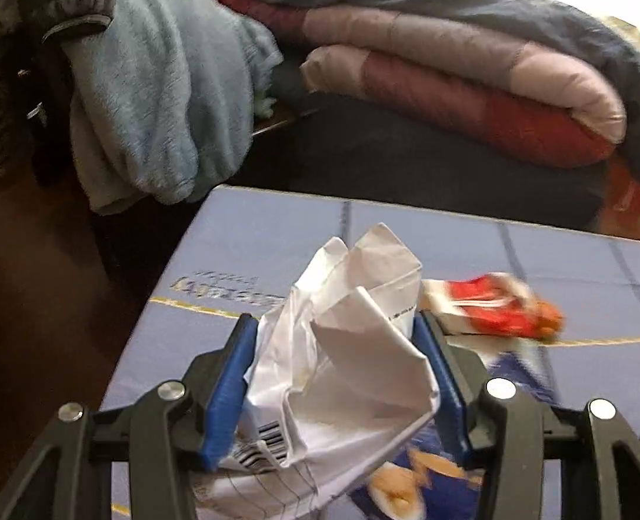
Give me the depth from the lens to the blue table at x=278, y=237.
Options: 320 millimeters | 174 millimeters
320 millimeters
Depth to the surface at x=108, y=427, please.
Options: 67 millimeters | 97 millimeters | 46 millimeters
67 millimeters
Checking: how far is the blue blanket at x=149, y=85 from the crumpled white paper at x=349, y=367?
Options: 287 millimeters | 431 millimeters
431 millimeters
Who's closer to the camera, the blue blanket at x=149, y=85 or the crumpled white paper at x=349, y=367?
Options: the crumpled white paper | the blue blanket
the crumpled white paper
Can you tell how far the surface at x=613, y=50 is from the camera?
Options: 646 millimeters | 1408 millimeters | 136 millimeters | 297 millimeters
297 millimeters
